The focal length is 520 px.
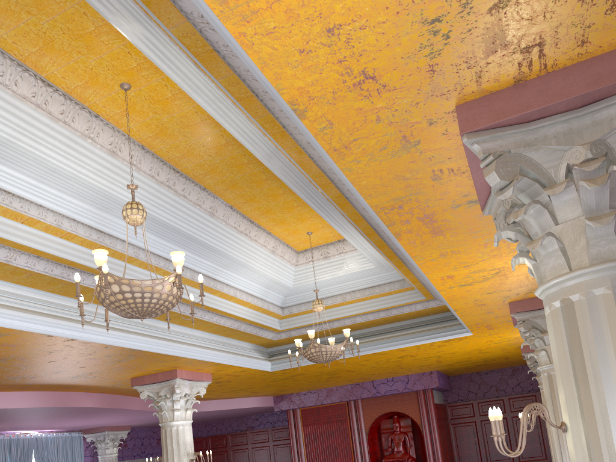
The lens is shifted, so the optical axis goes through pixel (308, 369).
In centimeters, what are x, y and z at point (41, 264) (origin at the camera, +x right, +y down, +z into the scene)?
(-276, -108, 534)

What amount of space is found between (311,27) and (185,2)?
92cm

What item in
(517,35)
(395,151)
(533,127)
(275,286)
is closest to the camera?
(517,35)

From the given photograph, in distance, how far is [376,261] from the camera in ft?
27.1

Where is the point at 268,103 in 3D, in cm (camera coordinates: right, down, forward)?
(-25, -168, 326)

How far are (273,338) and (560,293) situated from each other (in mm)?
7816

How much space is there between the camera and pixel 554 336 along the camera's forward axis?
2.67 metres

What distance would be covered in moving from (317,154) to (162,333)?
4.57 meters

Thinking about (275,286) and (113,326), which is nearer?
(113,326)

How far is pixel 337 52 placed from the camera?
2.07 metres

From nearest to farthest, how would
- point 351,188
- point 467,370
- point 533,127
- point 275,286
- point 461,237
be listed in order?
point 533,127
point 351,188
point 461,237
point 275,286
point 467,370

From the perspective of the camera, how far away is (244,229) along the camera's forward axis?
731 cm

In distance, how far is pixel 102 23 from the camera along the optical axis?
3.80 m

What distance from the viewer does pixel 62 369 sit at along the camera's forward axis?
308 inches

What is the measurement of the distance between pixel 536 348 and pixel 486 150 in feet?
17.0

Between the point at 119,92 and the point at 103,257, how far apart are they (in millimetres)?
1751

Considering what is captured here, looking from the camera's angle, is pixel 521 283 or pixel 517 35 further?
pixel 521 283

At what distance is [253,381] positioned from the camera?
38.4 ft

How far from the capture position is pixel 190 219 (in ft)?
20.8

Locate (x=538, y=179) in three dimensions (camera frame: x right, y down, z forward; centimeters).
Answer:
(113, -93, 253)

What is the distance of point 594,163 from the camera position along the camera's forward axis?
2.35 m

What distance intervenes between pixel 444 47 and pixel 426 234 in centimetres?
205

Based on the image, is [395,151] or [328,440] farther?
[328,440]
